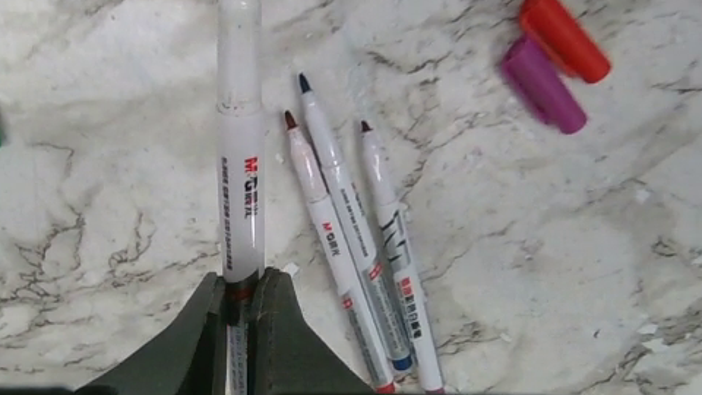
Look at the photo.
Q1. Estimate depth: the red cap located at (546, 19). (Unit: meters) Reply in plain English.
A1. The distance between the lens and the red cap located at (546, 19) is 0.200 metres.

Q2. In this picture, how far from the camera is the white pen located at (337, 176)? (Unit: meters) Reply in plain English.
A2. The white pen located at (337, 176) sits 0.219 metres from the camera.

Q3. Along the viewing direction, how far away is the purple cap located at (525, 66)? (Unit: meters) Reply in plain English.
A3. The distance between the lens and the purple cap located at (525, 66) is 0.206 metres.

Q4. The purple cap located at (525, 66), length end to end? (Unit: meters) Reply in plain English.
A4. End to end, the purple cap located at (525, 66) spans about 0.041 metres.

